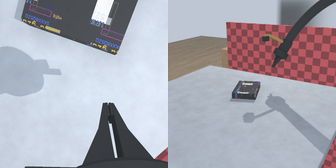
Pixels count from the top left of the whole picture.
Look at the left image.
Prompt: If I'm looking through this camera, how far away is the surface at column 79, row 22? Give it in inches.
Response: Depth: 8.3 inches.

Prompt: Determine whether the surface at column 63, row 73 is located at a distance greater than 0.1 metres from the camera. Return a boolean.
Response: true

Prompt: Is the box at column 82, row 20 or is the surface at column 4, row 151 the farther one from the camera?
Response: Probably the surface at column 4, row 151.

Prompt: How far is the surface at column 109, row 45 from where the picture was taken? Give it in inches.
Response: Roughly 8.3 inches.

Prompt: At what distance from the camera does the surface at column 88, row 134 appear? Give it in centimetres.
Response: It's roughly 26.4 centimetres from the lens.

